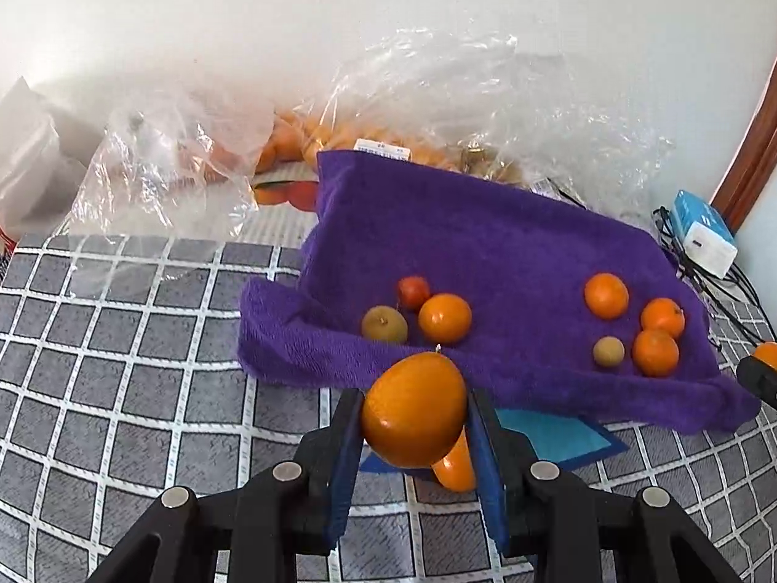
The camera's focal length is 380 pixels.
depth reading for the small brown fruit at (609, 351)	24.5 cm.
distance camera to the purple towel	32.1 cm.
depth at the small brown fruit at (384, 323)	21.3 cm.
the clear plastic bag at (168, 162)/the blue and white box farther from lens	The blue and white box.
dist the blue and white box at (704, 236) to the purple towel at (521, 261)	32.5 cm.
